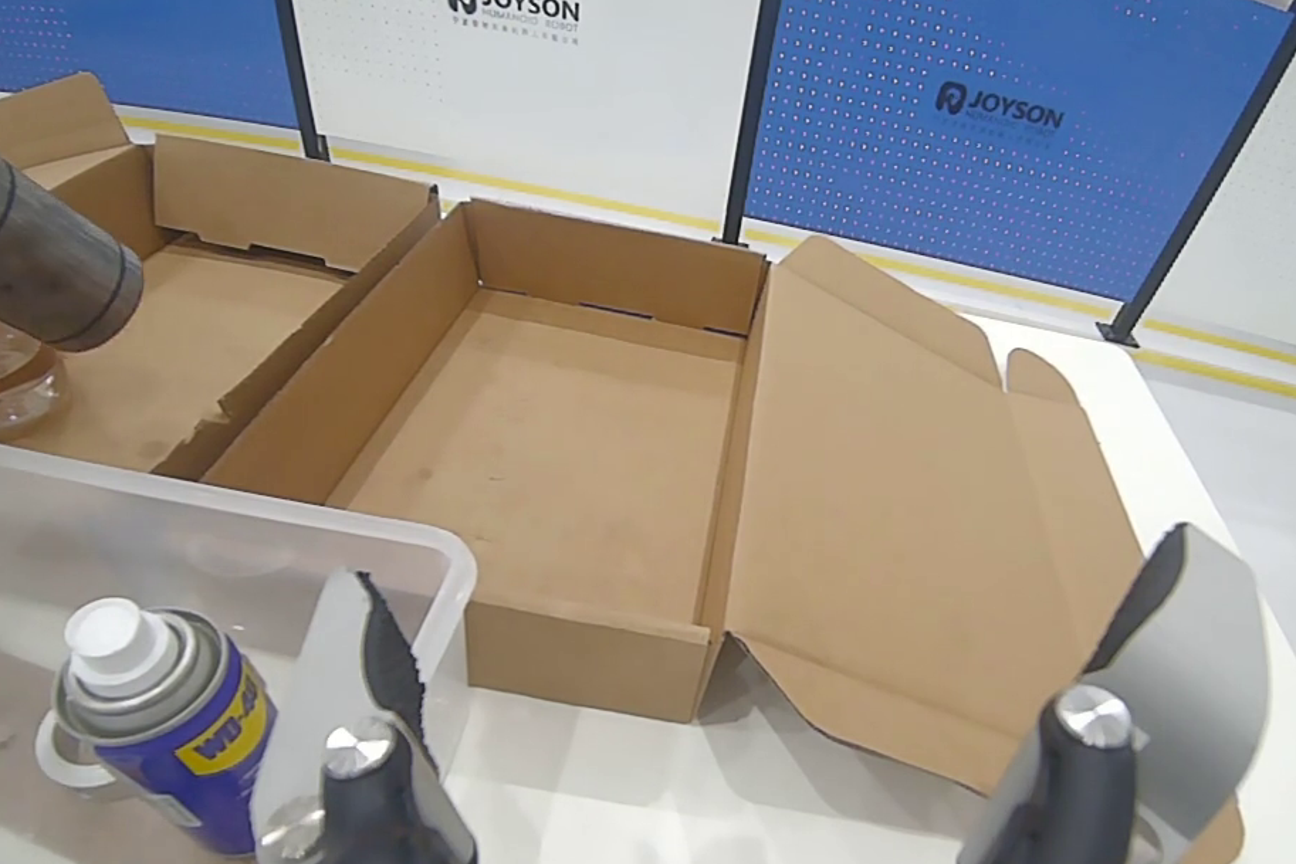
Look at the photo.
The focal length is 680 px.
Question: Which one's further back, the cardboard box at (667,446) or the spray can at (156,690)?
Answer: cardboard box

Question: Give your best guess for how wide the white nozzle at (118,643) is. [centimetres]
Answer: 2.6

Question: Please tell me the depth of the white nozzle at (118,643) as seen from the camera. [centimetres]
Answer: 16.1

